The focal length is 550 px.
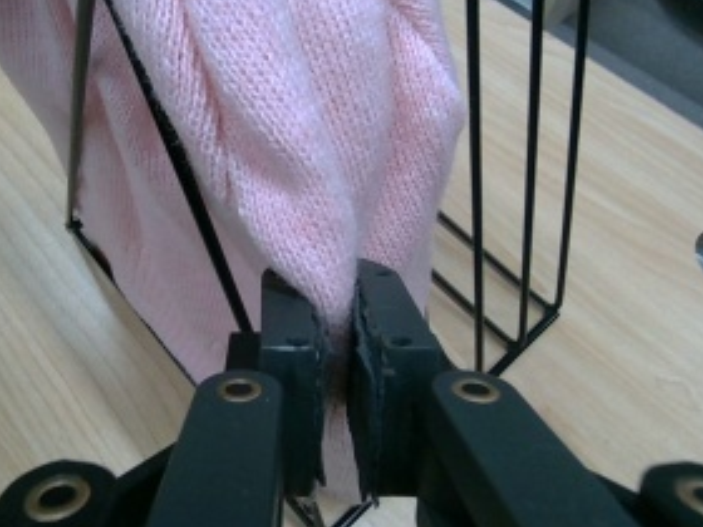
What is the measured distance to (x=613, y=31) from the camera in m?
1.507

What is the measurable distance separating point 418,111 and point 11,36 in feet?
0.366

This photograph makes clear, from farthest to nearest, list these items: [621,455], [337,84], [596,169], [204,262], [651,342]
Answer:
[596,169]
[651,342]
[621,455]
[204,262]
[337,84]

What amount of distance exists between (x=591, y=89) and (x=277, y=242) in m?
0.363

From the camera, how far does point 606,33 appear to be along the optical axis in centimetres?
149.4

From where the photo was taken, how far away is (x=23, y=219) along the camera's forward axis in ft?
0.842

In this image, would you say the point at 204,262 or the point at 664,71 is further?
the point at 664,71

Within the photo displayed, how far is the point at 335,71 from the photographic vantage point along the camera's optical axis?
90 mm

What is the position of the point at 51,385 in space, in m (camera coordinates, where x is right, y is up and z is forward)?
(-0.128, -0.052, 0.218)

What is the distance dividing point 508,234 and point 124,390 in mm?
212

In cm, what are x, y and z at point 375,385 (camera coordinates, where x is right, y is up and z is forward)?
(0.3, -1.8, 8.0)

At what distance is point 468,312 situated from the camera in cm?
27.7

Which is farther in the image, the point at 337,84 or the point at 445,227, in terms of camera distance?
the point at 445,227

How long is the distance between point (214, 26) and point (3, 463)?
0.668 ft

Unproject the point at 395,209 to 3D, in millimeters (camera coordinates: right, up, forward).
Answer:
(9, 11, 115)

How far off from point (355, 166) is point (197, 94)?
0.099ft

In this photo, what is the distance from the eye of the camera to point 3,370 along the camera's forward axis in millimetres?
217

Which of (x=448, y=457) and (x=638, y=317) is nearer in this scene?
(x=448, y=457)

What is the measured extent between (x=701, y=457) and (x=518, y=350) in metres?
0.088

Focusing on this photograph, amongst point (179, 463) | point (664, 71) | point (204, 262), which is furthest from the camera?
point (664, 71)

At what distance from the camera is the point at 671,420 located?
26.8 centimetres

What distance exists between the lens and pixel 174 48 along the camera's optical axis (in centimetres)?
7.8

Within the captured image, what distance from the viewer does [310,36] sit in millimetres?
87
